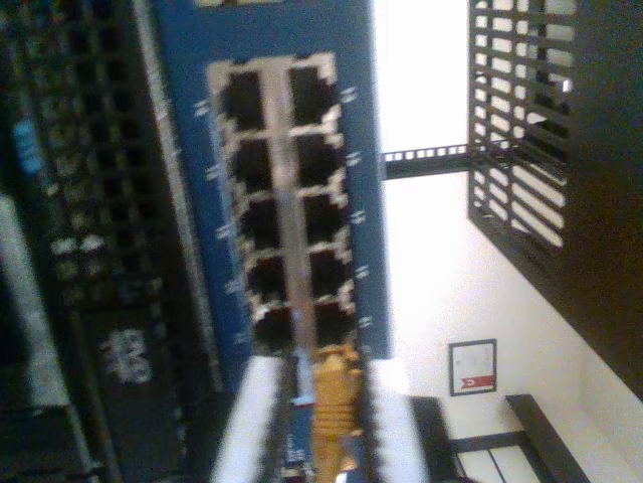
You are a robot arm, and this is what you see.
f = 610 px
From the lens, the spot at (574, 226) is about 37.4cm away.
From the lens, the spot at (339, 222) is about 14.3cm away.
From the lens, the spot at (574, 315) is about 38.7cm away.
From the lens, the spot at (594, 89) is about 33.6cm away.
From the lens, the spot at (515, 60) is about 43.7cm away.
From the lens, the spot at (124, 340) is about 13.5cm away.
